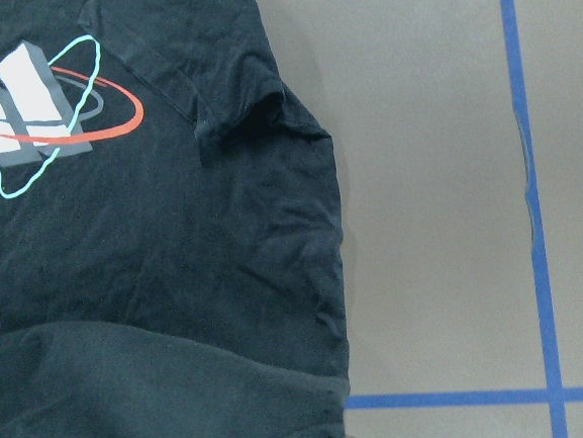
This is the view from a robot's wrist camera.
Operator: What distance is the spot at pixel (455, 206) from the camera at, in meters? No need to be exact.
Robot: Close to 0.35 m.
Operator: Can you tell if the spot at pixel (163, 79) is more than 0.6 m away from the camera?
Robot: No
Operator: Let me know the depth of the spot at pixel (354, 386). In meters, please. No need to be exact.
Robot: Its depth is about 0.35 m.
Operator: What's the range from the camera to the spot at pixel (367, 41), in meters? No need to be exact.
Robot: Approximately 0.37 m.
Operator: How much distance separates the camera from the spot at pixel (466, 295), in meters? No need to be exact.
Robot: Maybe 0.34 m.
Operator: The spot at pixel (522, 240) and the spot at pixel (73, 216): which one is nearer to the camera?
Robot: The spot at pixel (522, 240) is closest.
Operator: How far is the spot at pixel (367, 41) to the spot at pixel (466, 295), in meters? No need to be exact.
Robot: approx 0.21 m
